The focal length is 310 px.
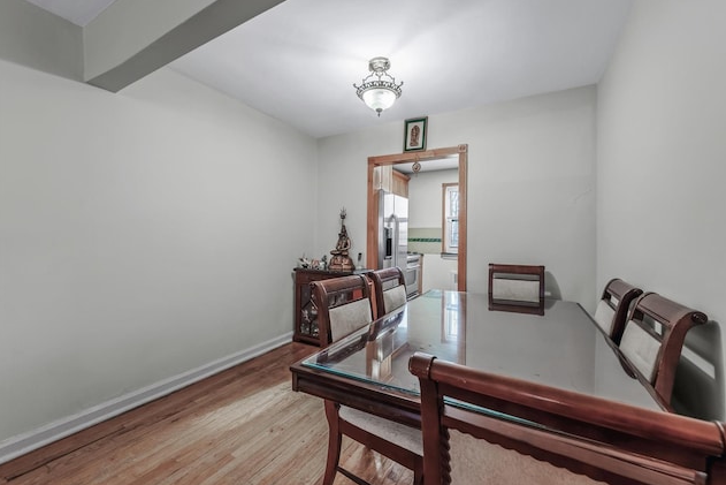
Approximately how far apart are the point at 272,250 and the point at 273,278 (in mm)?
305

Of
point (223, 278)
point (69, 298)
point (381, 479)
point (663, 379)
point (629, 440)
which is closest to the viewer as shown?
point (629, 440)

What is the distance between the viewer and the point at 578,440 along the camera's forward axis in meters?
0.46

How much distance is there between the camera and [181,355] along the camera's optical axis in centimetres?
256

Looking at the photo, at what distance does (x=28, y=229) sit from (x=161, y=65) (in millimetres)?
1206

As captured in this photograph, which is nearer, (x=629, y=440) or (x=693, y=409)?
(x=629, y=440)

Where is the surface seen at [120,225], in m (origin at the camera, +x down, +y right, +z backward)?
(-0.12, -1.69, -2.18)

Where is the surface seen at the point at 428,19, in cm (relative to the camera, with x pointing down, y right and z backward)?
(-133, 39, -187)

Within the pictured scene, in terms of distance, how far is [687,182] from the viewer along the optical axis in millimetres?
1156

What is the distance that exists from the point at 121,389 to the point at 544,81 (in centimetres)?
403

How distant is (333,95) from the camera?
2.87 m

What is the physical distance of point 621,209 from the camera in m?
1.95

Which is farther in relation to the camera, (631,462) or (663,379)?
(663,379)

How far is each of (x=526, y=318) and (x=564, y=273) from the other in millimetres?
1141

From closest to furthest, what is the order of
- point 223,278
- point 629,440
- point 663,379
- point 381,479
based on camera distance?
1. point 629,440
2. point 663,379
3. point 381,479
4. point 223,278

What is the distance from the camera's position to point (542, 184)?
9.32 feet

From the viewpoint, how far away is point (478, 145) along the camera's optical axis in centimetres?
312

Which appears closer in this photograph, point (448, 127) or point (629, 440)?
point (629, 440)

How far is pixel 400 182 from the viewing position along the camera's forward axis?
216 inches

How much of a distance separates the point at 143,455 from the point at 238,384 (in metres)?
0.87

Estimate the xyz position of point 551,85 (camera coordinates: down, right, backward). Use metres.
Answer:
(-1.36, 1.64, -2.70)

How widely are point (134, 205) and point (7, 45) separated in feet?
3.32

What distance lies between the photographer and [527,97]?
2.90m
